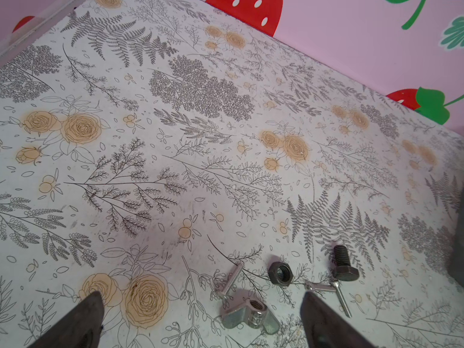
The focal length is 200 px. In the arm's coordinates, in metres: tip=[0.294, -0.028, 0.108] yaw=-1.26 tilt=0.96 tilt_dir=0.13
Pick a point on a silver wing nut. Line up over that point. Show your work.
Silver wing nut: pixel (248, 313)
Going straight down, the gripper lands at: (177, 297)
Offset right in the image ~ 0.061 m
Offset up in the image ~ -0.012 m
Image right, in the arm's axes = (cos(yaw), sin(yaw)) = (cos(-1.26), sin(-1.26)) = (0.306, -0.952)
Image up, in the arm's axes = (-sin(yaw), cos(yaw)) = (0.952, 0.306)
Move = offset right * image right + offset up * image up = 0.061 * (0.306, -0.952) + (-0.012) * (0.952, 0.306) = (0.007, -0.062) m
Goal = tip + move = (0.294, -0.028) + (0.007, -0.062) = (0.301, -0.090) m
Length of the move = sqrt(0.007**2 + (-0.062)**2) = 0.062 m
Lined up already (within 0.02 m)? 0.062 >= 0.02, so no
